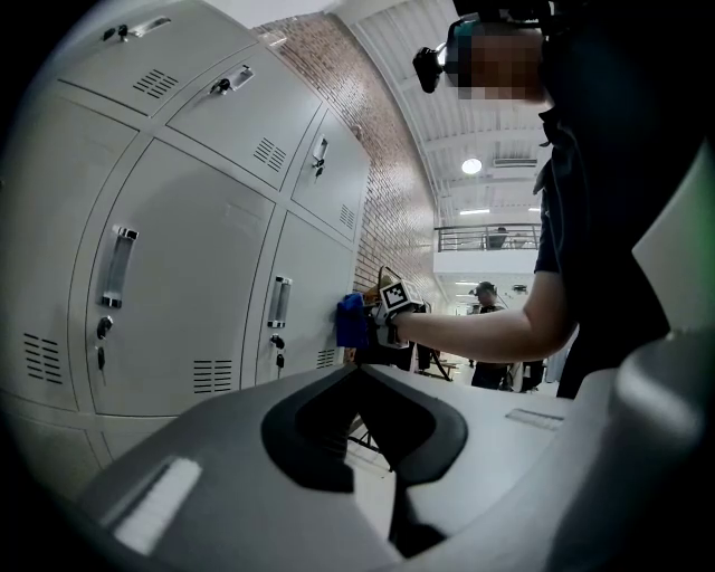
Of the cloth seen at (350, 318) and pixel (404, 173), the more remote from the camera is pixel (404, 173).
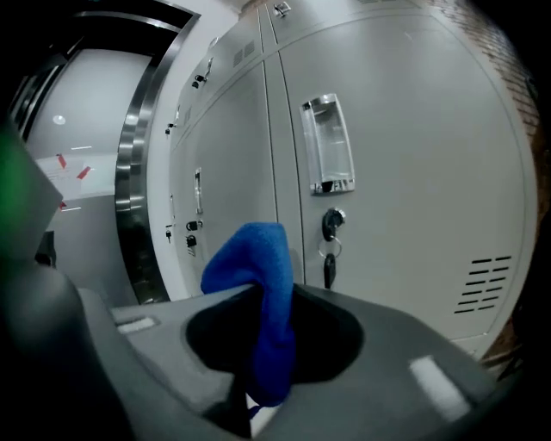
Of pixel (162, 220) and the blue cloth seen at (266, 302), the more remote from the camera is pixel (162, 220).
